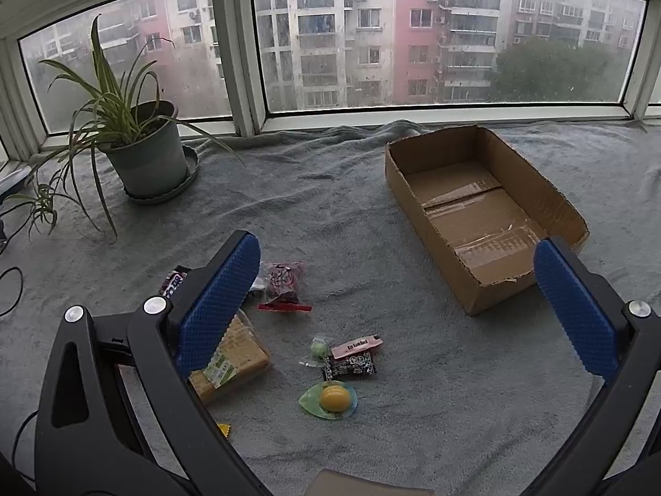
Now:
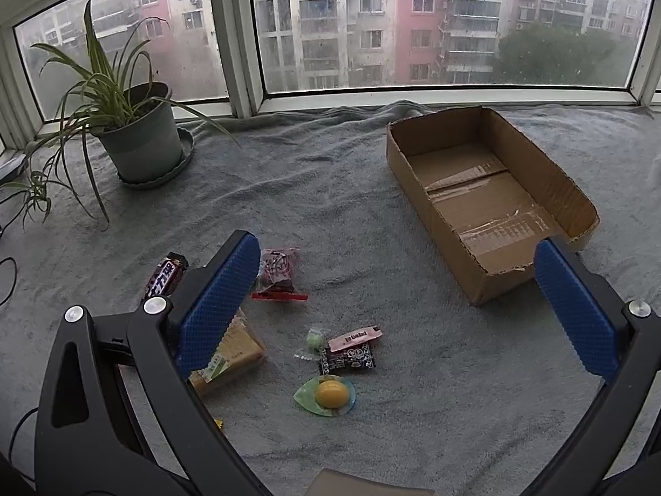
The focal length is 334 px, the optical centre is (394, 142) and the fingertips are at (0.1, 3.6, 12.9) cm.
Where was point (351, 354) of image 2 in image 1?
[352, 361]
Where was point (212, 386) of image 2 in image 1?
[220, 392]
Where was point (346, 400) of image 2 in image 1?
[349, 404]
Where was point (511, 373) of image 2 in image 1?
[505, 378]
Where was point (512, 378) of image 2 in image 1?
[506, 383]
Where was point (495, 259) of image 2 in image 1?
[488, 271]
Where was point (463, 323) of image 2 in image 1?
[458, 331]
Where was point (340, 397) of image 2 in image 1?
[343, 402]
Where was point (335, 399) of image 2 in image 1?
[338, 403]
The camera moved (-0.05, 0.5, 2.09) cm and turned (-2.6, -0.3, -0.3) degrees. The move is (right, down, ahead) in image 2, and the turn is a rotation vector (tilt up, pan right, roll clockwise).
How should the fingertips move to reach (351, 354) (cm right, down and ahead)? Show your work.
Match in image 1: (352, 361)
Lens distortion: too large to triangulate
Estimated depth ≈ 25.0 cm
Right of the camera ≈ -3.8 cm
Down from the camera ≈ 18.8 cm
Offset = (right, down, depth) − fingertips = (-3.8, 18.8, 25.0) − (0.1, 3.6, 12.9) = (-3.9, 15.2, 12.1) cm
Would the fingertips close on that exact spot? no
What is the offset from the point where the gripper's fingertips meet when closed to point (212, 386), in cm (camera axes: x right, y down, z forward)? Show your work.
Match in image 1: (220, 392)
Lens distortion: too large to triangulate
Estimated depth ≈ 20.4 cm
Right of the camera ≈ -16.3 cm
Down from the camera ≈ 21.9 cm
Offset = (right, down, depth) − fingertips = (-16.3, 21.9, 20.4) − (0.1, 3.6, 12.9) = (-16.4, 18.3, 7.5) cm
Would the fingertips close on that exact spot? no
